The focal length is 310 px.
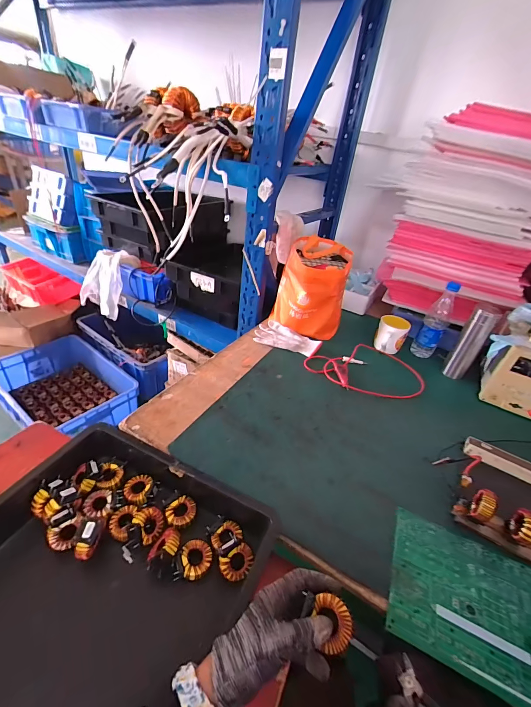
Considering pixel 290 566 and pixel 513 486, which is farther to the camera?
pixel 513 486

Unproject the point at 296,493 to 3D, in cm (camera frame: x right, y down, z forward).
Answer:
(5.3, 23.7, 53.3)

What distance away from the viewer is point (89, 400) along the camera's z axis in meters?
1.530

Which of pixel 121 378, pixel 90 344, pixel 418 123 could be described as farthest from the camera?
pixel 90 344

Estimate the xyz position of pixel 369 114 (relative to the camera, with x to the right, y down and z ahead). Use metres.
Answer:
(0.377, -0.864, 1.135)

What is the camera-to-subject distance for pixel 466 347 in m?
0.833

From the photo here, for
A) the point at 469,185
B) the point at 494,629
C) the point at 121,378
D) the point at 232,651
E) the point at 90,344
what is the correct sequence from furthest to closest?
1. the point at 90,344
2. the point at 121,378
3. the point at 469,185
4. the point at 494,629
5. the point at 232,651

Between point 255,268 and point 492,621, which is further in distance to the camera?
point 255,268

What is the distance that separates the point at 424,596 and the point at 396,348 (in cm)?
60.9

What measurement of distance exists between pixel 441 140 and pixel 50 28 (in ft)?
6.731

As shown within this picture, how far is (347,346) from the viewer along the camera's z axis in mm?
1207

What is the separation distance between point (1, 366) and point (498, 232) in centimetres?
201.3

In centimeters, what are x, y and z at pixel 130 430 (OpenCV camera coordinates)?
(-25.8, 14.6, 59.8)

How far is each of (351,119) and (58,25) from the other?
1.666 m

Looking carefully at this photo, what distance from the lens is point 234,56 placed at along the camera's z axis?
1.426 metres

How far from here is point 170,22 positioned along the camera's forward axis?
1.429 meters

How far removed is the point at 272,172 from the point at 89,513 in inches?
32.52

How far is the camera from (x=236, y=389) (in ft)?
2.380

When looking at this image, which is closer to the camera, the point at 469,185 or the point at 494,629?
the point at 494,629

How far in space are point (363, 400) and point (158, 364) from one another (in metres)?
1.045

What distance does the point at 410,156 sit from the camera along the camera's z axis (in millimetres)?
1060

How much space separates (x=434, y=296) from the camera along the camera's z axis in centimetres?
93.6

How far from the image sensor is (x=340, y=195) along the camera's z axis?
4.099 ft
